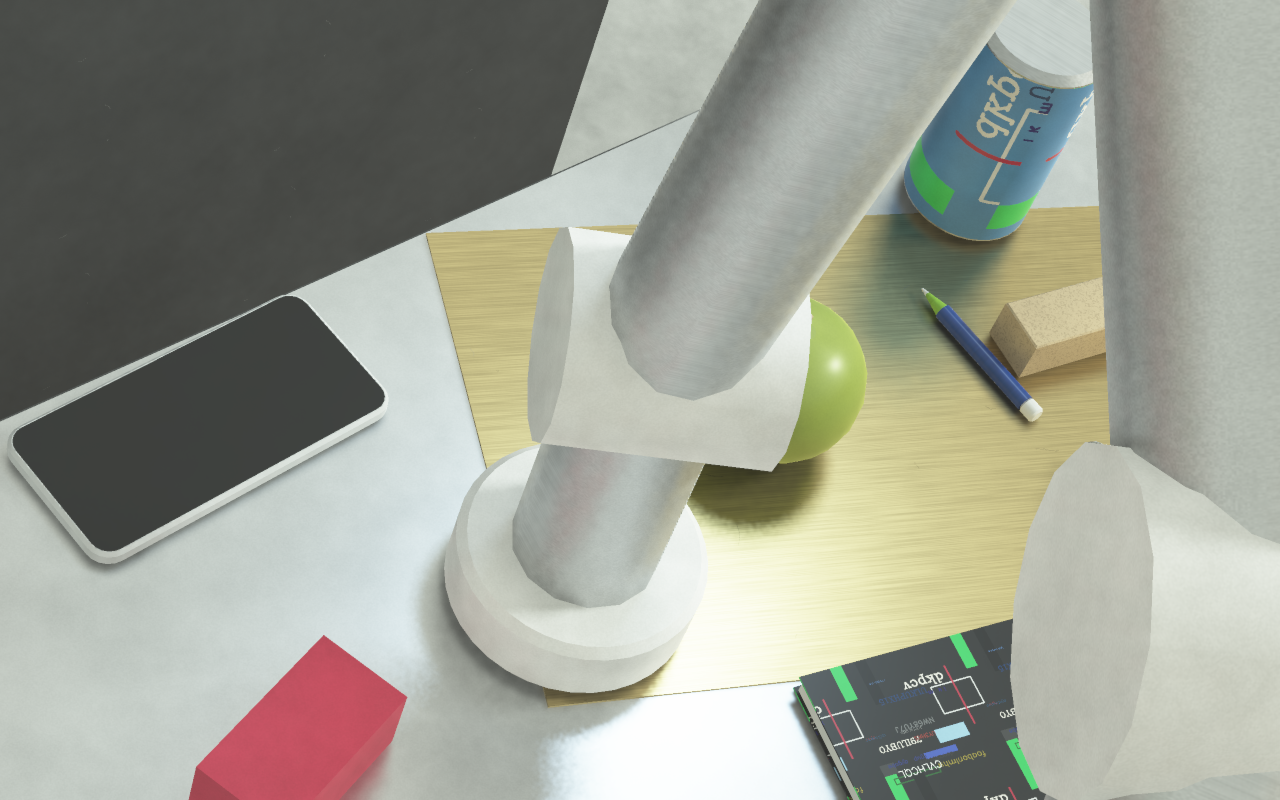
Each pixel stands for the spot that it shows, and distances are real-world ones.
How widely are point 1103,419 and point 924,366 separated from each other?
0.301 feet

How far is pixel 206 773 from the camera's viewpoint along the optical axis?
0.99m

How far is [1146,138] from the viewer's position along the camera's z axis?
1.867ft

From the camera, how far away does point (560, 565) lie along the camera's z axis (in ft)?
3.49

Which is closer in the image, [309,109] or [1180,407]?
[1180,407]

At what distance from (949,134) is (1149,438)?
702mm

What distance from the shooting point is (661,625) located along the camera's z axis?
3.561 ft

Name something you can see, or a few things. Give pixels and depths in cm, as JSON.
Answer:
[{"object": "pen", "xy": [985, 358], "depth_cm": 125.6}, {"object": "phone", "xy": [196, 427], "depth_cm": 112.1}]

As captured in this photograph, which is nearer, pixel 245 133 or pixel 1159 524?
pixel 1159 524

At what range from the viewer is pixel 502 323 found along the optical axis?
120.6cm

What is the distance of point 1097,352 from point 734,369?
0.39 meters

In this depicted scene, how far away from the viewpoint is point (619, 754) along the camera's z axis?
3.563 feet

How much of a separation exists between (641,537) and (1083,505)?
1.495ft

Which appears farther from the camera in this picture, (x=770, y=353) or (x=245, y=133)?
(x=245, y=133)

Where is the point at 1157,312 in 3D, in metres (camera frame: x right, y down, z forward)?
(0.114, -0.019, 0.574)

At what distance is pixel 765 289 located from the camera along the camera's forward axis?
87.2cm

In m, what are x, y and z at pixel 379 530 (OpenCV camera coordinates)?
(-0.113, 0.056, 1.123)

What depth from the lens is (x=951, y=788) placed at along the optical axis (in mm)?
1103
